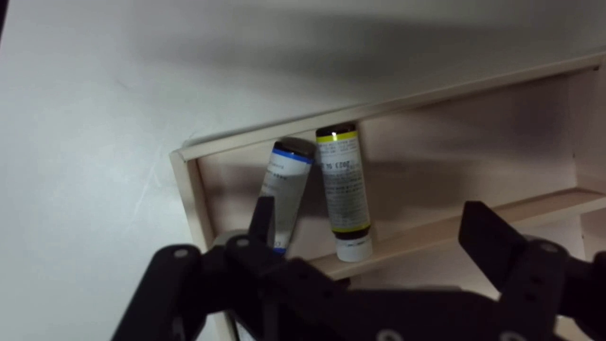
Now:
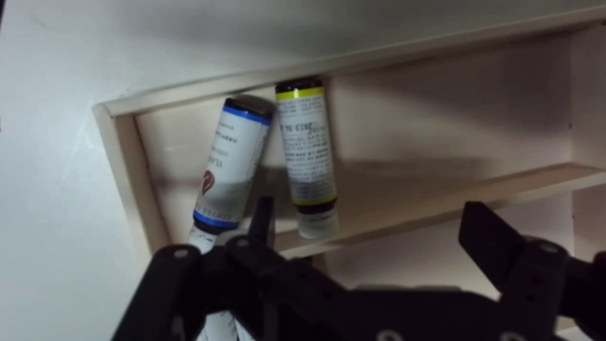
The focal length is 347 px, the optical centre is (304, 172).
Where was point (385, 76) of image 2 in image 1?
[407, 118]
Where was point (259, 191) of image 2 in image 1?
[303, 221]
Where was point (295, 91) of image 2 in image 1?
[334, 135]
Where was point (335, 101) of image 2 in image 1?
[366, 140]
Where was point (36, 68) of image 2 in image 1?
[116, 121]
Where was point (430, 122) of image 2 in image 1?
[448, 156]
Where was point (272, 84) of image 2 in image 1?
[313, 129]
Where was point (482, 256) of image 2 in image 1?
on the gripper
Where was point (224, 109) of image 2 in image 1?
[274, 151]
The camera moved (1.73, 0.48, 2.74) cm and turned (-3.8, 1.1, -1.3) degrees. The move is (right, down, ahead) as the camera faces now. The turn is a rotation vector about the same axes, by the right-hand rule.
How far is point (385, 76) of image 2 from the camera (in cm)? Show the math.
In image 1: (407, 118)
Lens distortion: small
Corrected for the turn = (407, 118) rotated by (3.8, -1.1, 1.3) degrees = (402, 97)
Disparity in y = 97 − 76 = 21 px
Pixels from centre = 97 − 172 = -75 px
Depth = (focal length × move down − pixels from centre × move ahead) ÷ disparity = (347 × 0.48 − (-75) × 2.74) ÷ 21 = (166.56 − (-205.5)) ÷ 21 = 372.06 ÷ 21 = 17.7 cm
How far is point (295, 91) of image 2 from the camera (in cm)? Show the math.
In image 1: (334, 135)
Lens distortion: small
Corrected for the turn = (334, 135) rotated by (3.8, -1.1, 1.3) degrees = (329, 112)
Disparity in x = 329 − 295 = 34 px
Pixels from centre = 329 − 304 = 25 px
Depth = (focal length × move right − pixels from centre × move ahead) ÷ disparity = (347 × 1.73 − 25 × 2.74) ÷ 34 = (600.31 − 68.5) ÷ 34 = 531.81 ÷ 34 = 15.6 cm
